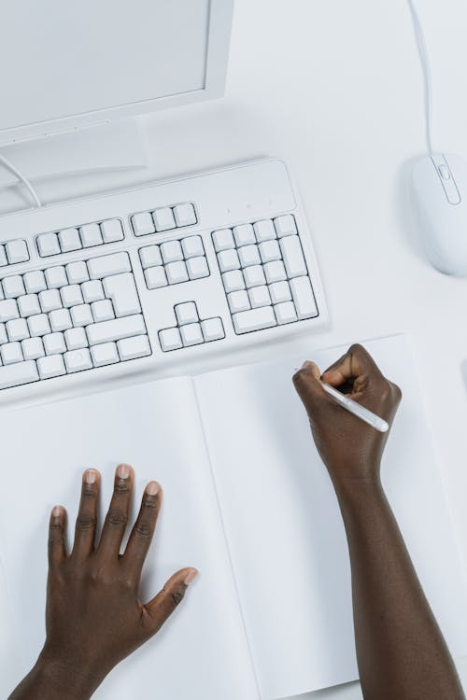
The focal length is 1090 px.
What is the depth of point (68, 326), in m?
0.951
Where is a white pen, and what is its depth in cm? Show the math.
Pixel: (357, 409)
Edges: (321, 385), (388, 429)
Span in pixels = √((388 - 321)² + (429 - 385)²) = 80 px
Real span ≈ 6.7 cm
Depth = focal length × real span / span in pixels = 1090 × 6.7 / 80 = 91.3 cm
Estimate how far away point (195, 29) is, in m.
0.826
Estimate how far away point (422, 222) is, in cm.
97.9
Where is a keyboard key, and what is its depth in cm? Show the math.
Pixel: (116, 329)
Edges: (88, 336), (144, 323)
Span in pixels = √((144 - 88)² + (336 - 323)²) = 57 px
Real span ≈ 5.0 cm
Depth = focal length × real span / span in pixels = 1090 × 5.0 / 57 = 95.6 cm
